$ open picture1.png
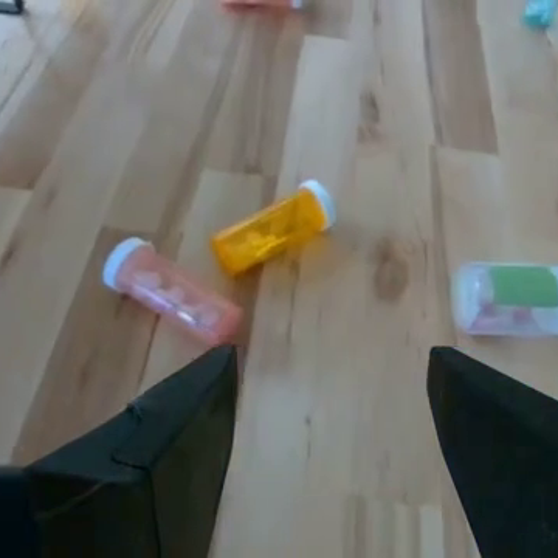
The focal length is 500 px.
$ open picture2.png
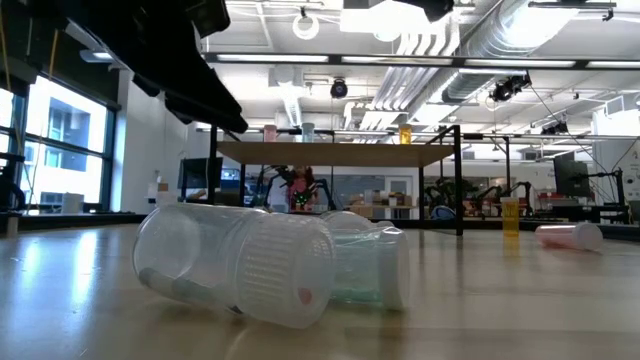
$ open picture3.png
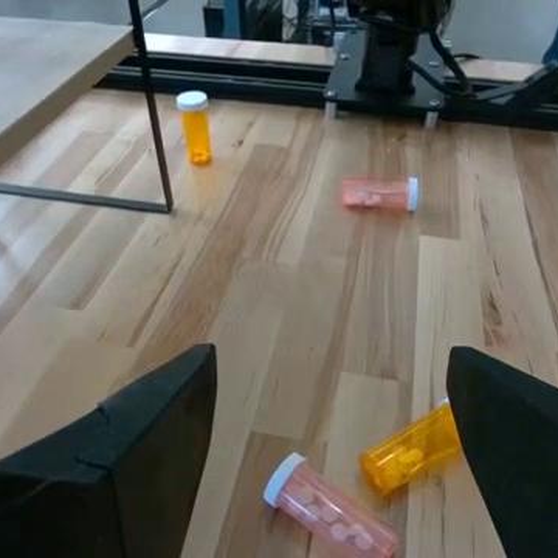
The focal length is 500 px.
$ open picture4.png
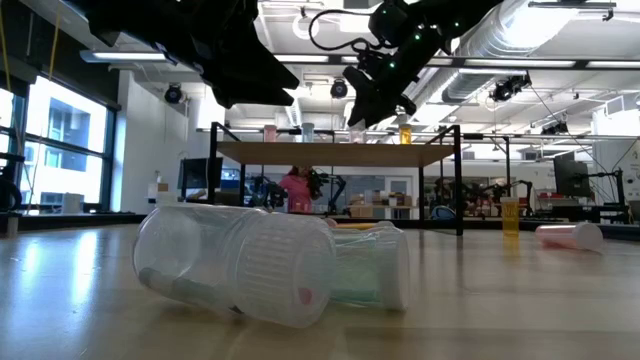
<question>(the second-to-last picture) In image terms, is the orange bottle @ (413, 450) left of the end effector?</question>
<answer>no</answer>
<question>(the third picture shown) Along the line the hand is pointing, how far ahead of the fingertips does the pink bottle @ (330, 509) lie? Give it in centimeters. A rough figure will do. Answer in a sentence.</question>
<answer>That'd be 9 centimeters.</answer>
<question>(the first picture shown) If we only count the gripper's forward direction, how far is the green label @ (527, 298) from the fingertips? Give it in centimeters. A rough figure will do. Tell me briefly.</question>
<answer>11 centimeters ahead.</answer>
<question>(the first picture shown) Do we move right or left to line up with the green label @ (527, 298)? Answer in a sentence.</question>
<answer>It's right for the green label @ (527, 298).</answer>
